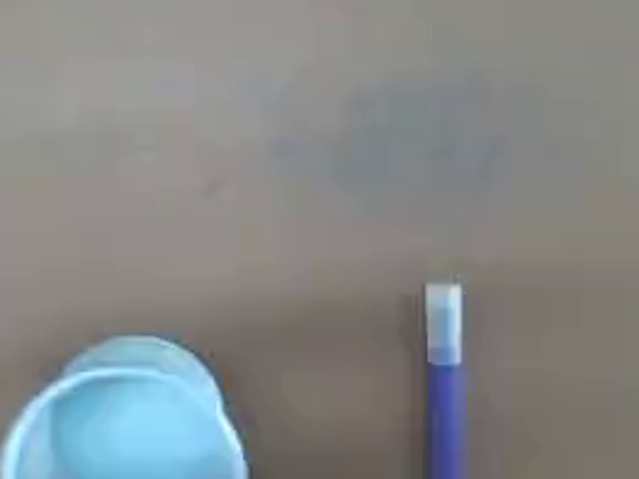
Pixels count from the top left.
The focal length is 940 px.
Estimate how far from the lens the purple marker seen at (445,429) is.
43.8 centimeters

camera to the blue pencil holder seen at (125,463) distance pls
42.0 centimeters

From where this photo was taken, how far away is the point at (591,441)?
45.5 centimeters

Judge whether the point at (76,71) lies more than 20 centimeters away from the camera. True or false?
True

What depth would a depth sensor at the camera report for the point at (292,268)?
43.1 centimeters

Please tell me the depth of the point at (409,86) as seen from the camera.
43.5 centimeters

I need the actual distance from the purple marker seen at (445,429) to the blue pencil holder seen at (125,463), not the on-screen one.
14.8 centimeters

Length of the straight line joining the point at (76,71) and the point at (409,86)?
14.5 centimeters

